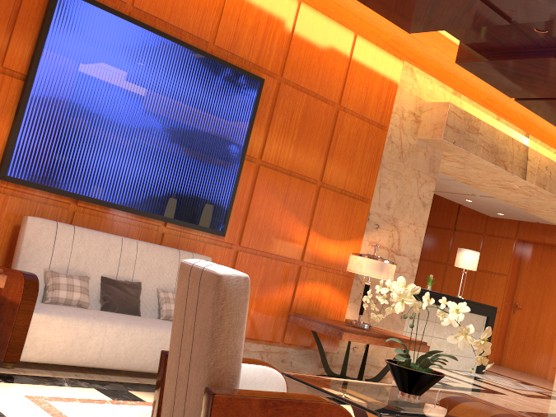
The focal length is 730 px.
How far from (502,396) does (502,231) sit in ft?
21.6

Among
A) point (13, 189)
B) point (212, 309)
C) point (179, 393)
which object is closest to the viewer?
point (212, 309)

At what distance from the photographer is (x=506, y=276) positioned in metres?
15.3

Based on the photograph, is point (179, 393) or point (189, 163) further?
point (189, 163)

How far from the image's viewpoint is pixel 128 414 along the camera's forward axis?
13.9 feet

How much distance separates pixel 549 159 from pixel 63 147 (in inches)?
255

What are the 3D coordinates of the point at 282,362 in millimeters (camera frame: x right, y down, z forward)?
(44, 1488, 7156)

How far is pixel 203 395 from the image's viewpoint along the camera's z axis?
2465mm

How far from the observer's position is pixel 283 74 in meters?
6.74

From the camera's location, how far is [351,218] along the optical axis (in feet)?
24.6

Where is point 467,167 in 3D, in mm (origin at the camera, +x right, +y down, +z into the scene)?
(2396, -515, 9098)

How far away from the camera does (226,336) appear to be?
8.15ft

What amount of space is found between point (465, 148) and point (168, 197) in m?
3.74

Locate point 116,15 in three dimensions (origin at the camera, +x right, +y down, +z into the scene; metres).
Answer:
(-1.22, -1.47, 5.56)

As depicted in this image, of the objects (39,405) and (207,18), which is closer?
(39,405)

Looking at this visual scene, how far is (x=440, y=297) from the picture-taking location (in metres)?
11.2

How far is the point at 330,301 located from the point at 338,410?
491cm

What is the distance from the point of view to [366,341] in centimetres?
654

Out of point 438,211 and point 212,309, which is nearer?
point 212,309

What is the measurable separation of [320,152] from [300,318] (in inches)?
63.8

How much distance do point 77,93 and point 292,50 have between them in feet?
7.15

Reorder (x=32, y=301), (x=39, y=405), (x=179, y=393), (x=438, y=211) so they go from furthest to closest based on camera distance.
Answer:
(x=438, y=211), (x=32, y=301), (x=39, y=405), (x=179, y=393)

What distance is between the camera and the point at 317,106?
7050mm
